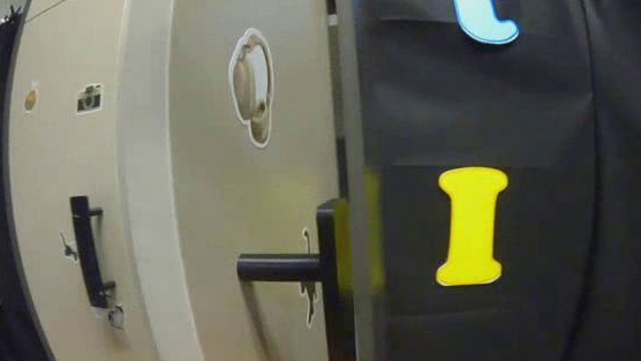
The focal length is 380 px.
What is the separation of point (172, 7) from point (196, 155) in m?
0.047

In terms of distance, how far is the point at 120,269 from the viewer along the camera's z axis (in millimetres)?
370

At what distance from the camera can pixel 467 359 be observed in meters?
0.774

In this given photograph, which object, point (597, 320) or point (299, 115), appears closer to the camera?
point (299, 115)

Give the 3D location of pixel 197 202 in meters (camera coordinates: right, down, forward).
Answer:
(-0.034, 0.007, 0.097)

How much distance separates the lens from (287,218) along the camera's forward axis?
175 millimetres

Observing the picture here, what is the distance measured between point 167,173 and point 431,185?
748 mm

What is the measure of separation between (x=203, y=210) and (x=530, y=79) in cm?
90.1

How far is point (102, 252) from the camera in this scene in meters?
0.371

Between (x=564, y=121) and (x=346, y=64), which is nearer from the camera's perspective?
(x=346, y=64)

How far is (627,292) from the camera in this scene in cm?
62.3

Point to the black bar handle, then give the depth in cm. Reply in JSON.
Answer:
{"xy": [336, 285], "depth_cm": 10.0}

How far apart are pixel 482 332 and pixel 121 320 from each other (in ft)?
2.590

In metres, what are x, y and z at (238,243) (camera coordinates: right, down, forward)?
(-0.028, 0.024, 0.120)

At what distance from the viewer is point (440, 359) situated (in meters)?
0.779

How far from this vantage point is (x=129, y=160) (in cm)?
8.5

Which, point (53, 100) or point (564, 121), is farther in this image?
point (564, 121)

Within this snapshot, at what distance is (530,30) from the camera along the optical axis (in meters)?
0.759
